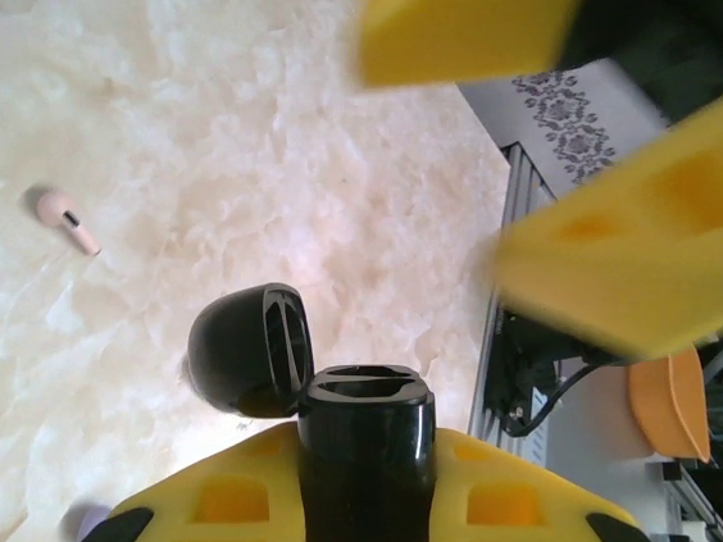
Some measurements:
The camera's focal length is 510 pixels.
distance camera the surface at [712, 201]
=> 2.6 inches.
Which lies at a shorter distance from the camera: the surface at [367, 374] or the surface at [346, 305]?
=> The surface at [367, 374].
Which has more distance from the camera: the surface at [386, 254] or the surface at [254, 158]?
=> The surface at [386, 254].
